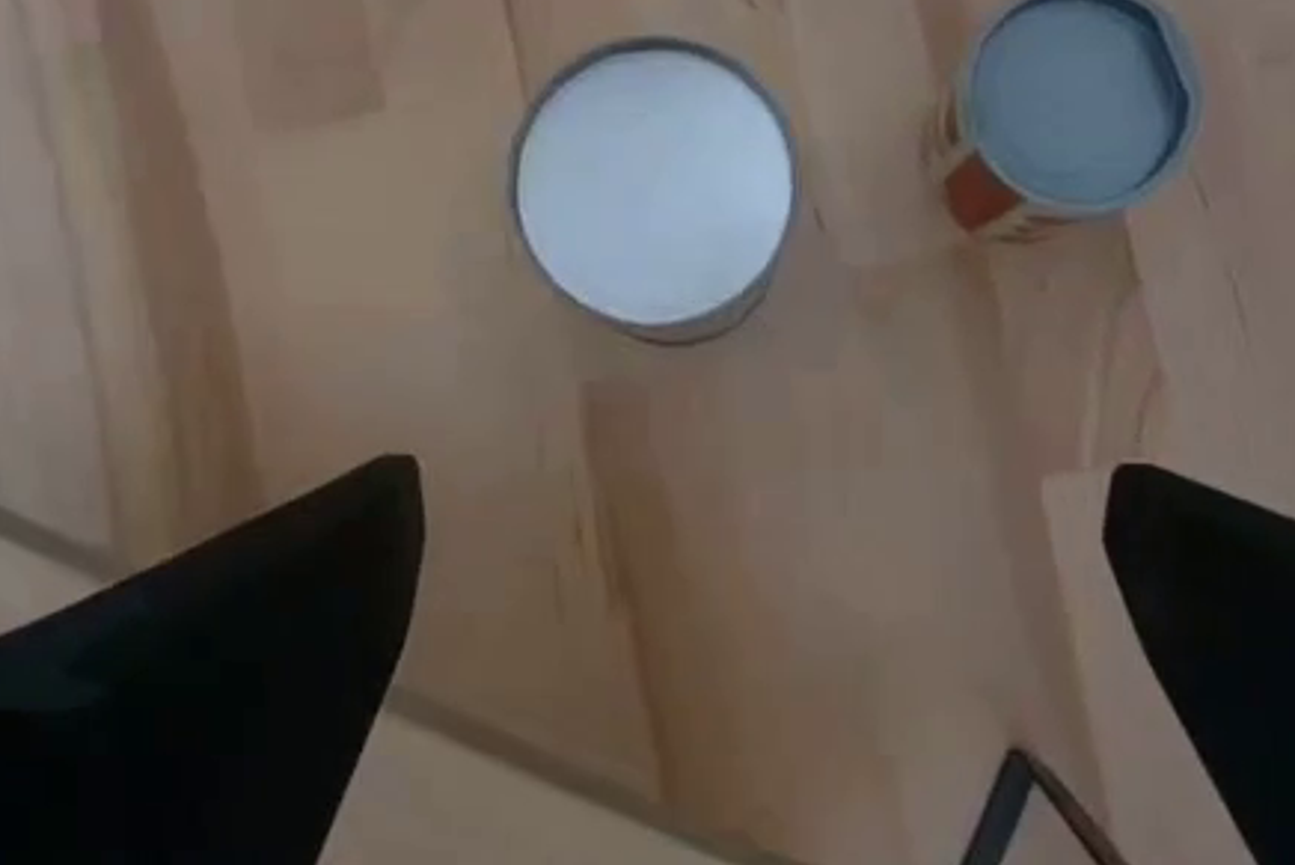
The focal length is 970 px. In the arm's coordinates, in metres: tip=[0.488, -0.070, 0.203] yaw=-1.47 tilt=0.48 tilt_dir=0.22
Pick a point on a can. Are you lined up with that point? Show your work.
Can: pixel (1067, 114)
Going straight down, the gripper lands at: (776, 490)
Error right in the picture ≈ 0.082 m
Error up in the picture ≈ 0.103 m
Picture right, in the arm's axes = (cos(yaw), sin(yaw)) = (cos(-1.47), sin(-1.47)) = (0.101, -0.995)
Picture up, in the arm's axes = (-sin(yaw), cos(yaw)) = (0.995, 0.101)
Move = error right × picture right + error up × picture up = 0.082 × (0.101, -0.995) + 0.103 × (0.995, 0.101) = (0.111, -0.071) m
New position = tip + move = (0.488, -0.070) + (0.111, -0.071) = (0.599, -0.141) m
Distance to move = √(0.111² + (-0.071)²) = 0.132 m
Lined up (within 0.02 m)? 0.132 ≥ 0.02, so no
